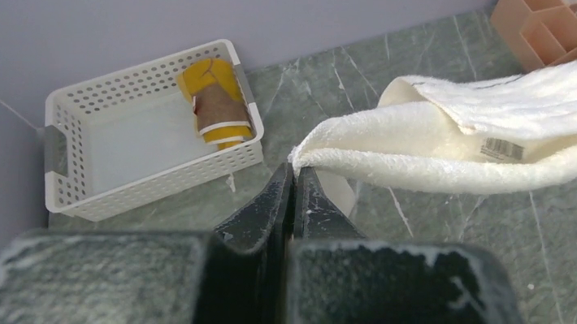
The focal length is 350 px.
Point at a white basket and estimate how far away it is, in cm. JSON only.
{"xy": [126, 153], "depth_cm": 57.1}
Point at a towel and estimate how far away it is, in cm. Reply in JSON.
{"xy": [514, 133], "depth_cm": 18.4}
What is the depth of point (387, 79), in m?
0.630
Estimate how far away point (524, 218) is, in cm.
49.7
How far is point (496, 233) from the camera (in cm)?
48.8
